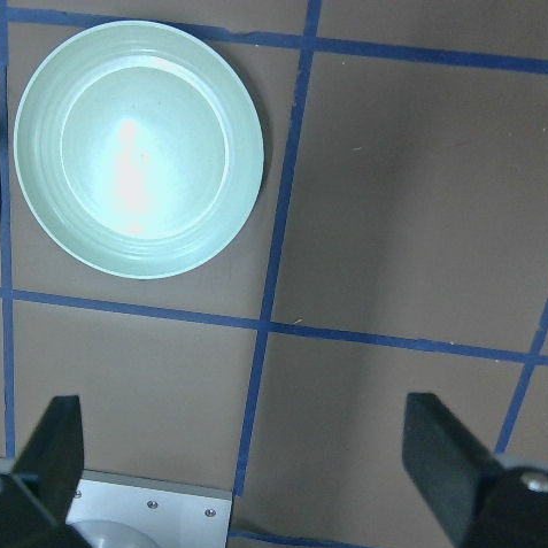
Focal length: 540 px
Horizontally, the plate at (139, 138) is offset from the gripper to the left.
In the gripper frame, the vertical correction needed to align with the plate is 8.8 cm up.
